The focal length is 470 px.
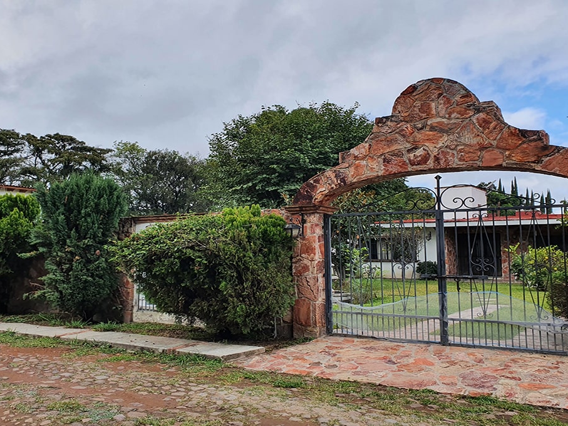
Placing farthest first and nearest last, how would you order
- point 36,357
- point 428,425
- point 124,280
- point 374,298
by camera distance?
point 374,298
point 124,280
point 36,357
point 428,425

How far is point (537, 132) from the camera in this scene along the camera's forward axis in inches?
231

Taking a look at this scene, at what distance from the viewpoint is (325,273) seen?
733cm

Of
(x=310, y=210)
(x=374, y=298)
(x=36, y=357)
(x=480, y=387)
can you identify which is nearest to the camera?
(x=480, y=387)

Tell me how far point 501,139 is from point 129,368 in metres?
5.34

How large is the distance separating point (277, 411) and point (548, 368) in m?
3.26

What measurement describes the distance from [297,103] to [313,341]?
1970 centimetres

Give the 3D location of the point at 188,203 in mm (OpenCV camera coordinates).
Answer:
(-7476, -710, 36955)

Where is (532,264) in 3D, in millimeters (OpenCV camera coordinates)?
(3244, 675, 6305)

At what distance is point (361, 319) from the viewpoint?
23.5 feet

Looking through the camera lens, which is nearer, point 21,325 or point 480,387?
point 480,387

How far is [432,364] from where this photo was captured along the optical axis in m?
5.49

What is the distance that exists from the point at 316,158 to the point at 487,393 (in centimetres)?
1384

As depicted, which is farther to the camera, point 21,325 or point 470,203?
point 21,325

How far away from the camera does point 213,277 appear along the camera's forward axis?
20.9 ft

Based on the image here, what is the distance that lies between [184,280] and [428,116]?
398 cm

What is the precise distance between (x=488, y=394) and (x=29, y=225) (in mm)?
8701

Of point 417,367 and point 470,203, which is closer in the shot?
point 417,367

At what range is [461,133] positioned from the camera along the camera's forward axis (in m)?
6.25

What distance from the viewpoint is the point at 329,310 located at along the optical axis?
7344 millimetres

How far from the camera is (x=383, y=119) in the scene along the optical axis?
6.76 m

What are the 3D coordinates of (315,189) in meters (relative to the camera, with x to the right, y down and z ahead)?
(0.47, -0.35, 7.12)

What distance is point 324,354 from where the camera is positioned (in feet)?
20.0
